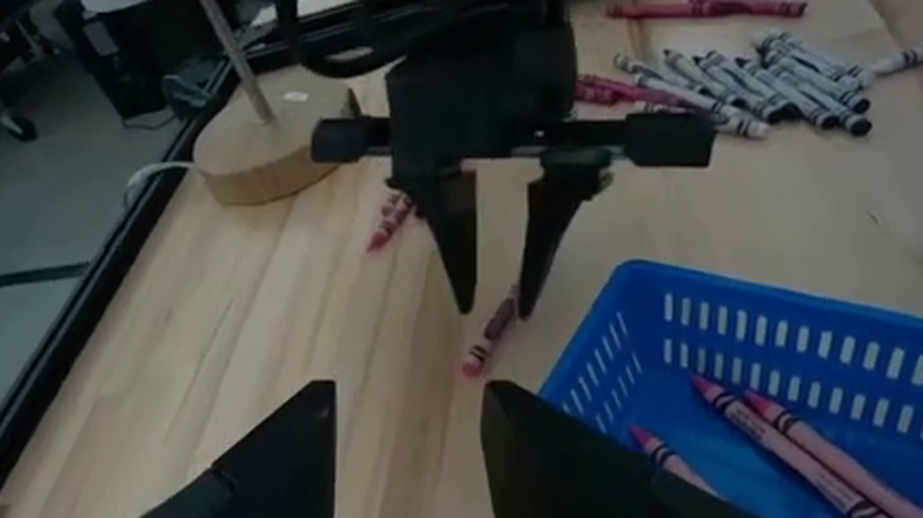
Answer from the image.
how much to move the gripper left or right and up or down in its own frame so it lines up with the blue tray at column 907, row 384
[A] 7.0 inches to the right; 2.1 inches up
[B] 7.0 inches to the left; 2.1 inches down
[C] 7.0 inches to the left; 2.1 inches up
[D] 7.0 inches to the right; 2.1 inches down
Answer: D
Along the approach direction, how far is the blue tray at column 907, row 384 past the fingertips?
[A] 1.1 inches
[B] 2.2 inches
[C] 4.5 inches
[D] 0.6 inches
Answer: C
